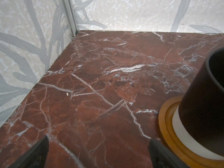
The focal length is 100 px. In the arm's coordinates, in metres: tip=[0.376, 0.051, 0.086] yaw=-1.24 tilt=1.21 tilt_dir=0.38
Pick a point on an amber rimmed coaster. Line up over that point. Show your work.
Amber rimmed coaster: pixel (165, 121)
Going straight down, the gripper lands at: (104, 161)
Offset right in the image ≈ 0.102 m
Offset up in the image ≈ 0.044 m
Image right, in the arm's axes = (cos(yaw), sin(yaw)) = (cos(-1.24), sin(-1.24)) = (0.325, -0.946)
Image up, in the arm's axes = (-sin(yaw), cos(yaw)) = (0.946, 0.325)
Move = offset right · image right + offset up · image up = 0.102 · (0.325, -0.946) + 0.044 · (0.946, 0.325) = (0.075, -0.082) m
Target = tip + move = (0.376, 0.051) + (0.075, -0.082) = (0.451, -0.031) m
Distance to move = √(0.075² + (-0.082)²) = 0.111 m
Lined up before moving (within 0.02 m)? 0.111 ≥ 0.02, so no
